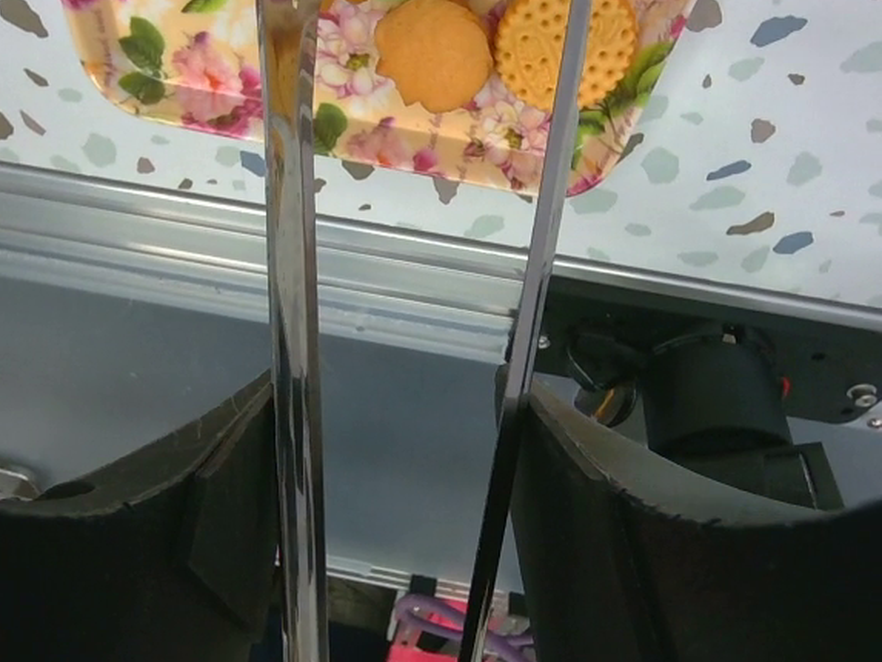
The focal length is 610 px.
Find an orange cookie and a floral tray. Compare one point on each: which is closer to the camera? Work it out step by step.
Orange cookie: pixel (431, 42), depth ≈ 20.5 cm
Floral tray: pixel (159, 0), depth ≈ 22.6 cm
Comparison: 20.5 < 22.6
Answer: orange cookie
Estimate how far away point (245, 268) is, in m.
0.336
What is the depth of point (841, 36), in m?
0.201
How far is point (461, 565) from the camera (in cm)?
63.9
